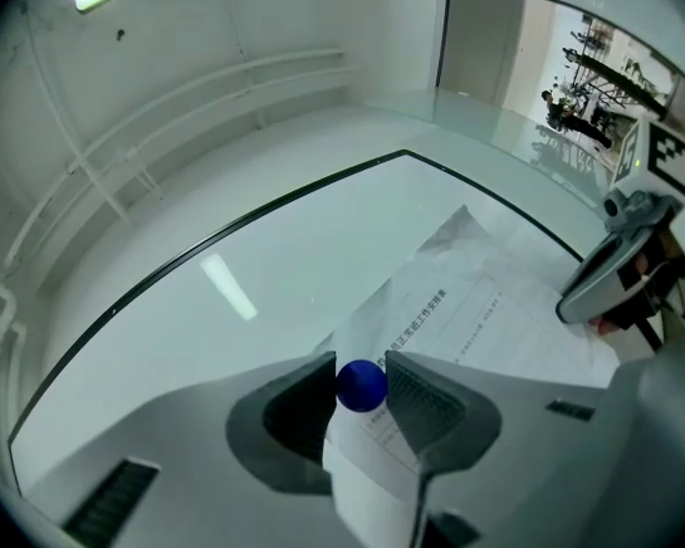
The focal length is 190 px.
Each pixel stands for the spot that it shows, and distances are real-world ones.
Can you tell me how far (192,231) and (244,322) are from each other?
884mm

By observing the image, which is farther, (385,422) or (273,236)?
(273,236)

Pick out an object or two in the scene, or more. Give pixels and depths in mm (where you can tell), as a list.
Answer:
- blue magnet [361,385]
- paper [483,313]: 147 mm

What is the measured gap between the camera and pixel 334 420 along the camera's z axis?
116 mm

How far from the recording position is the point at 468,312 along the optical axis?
149 mm

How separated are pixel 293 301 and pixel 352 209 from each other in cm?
13.4

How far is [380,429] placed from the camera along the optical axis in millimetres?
111

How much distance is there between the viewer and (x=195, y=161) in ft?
4.12

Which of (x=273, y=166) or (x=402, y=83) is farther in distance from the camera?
(x=402, y=83)

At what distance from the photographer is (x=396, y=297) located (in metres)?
0.16

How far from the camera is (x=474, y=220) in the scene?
8.52 inches

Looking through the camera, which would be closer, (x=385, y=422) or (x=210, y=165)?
(x=385, y=422)

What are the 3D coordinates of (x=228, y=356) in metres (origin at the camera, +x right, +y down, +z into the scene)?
(-0.095, 0.069, 0.141)

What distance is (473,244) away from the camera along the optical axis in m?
0.19

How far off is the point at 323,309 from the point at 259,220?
0.14m

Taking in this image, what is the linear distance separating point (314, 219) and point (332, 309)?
11.6 cm

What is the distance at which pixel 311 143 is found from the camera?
1.03m

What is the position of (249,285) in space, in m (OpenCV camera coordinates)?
(-0.089, 0.012, 0.175)
